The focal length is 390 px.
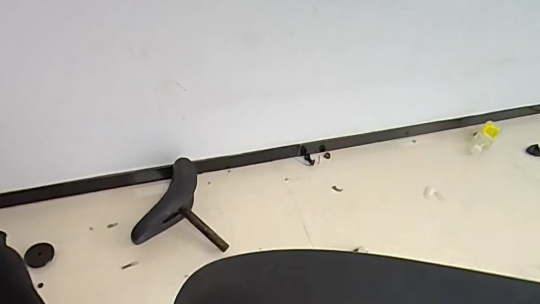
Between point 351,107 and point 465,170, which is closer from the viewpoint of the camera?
point 351,107

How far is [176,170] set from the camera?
92.0cm

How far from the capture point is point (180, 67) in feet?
2.690

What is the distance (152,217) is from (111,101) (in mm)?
265

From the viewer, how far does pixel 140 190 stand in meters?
0.962

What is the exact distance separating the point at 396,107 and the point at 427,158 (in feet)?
0.664

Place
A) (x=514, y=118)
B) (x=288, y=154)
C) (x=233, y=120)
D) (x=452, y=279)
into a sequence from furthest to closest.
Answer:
(x=514, y=118) → (x=288, y=154) → (x=233, y=120) → (x=452, y=279)

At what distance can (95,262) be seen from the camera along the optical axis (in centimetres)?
83.3

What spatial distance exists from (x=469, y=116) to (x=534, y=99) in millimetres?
339

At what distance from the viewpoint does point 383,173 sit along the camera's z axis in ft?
3.857

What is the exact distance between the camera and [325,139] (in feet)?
3.747

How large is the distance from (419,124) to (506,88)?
433 mm

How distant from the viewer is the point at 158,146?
3.074ft

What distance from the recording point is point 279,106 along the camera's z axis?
38.59 inches

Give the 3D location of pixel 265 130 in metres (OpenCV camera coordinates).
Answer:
(-0.013, -0.059, 1.041)

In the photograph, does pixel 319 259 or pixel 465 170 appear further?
pixel 465 170

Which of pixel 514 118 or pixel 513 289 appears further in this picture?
pixel 514 118

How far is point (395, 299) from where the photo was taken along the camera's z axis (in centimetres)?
16.8

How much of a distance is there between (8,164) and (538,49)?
1564mm

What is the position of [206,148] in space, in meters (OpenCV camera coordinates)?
(-0.164, -0.008, 1.007)

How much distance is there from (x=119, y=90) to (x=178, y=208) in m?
0.287

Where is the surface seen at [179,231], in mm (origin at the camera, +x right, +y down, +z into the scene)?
(-209, 184, 894)

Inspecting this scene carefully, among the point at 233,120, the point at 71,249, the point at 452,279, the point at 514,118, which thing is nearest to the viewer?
the point at 452,279
